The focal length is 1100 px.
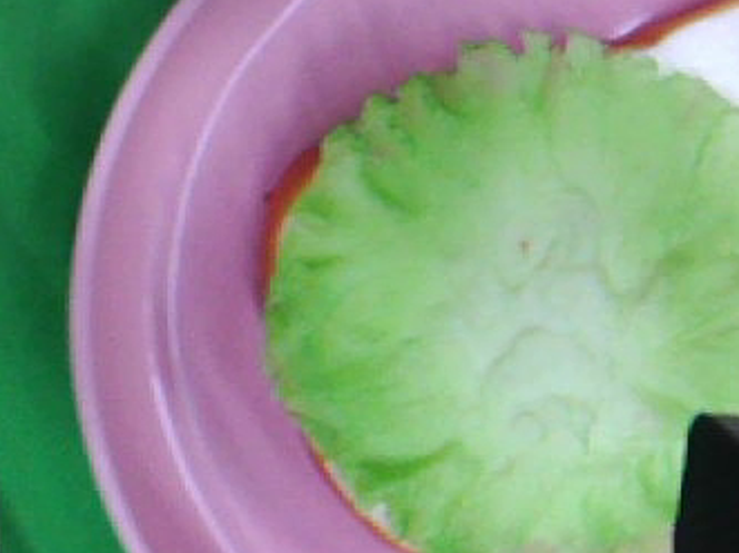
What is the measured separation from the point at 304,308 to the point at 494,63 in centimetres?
6.4

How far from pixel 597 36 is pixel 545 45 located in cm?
2.6

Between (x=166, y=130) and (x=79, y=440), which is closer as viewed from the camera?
(x=166, y=130)

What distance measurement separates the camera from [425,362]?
0.226 meters

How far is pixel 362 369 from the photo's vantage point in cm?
22.6

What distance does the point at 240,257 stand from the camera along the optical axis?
0.789 feet

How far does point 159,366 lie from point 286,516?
0.045m

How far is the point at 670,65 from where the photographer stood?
9.20 inches

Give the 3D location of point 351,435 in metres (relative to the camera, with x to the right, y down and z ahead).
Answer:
(-0.004, 0.033, 0.229)

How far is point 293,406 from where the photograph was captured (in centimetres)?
22.8

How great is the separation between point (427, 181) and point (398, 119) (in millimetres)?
14

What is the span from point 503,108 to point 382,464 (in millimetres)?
78

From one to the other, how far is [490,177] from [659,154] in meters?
0.036

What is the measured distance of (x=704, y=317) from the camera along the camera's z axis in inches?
9.16

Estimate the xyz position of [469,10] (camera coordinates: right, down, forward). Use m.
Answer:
(0.022, -0.060, 0.244)

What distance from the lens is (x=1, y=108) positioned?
0.238 m

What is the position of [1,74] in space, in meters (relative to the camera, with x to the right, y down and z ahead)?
(-0.081, -0.044, 0.237)

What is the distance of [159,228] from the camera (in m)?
0.229

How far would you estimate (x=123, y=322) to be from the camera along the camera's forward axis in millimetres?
224
